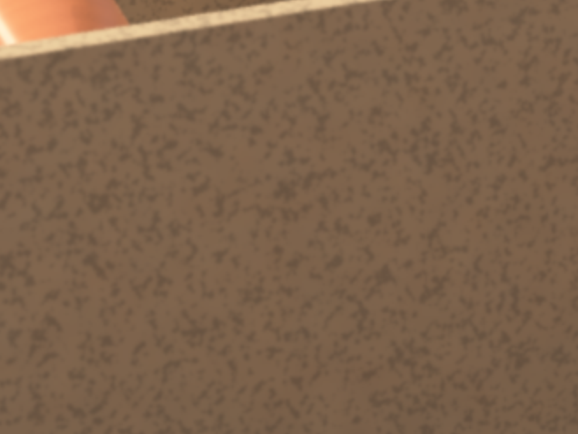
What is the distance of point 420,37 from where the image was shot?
0.38 meters

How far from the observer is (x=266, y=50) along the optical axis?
367mm

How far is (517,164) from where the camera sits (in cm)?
39.9

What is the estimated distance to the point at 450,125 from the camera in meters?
0.39

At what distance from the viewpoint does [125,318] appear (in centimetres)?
37.0

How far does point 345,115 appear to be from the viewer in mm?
378

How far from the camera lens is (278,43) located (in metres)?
0.37

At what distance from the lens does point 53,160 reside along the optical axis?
1.161 feet
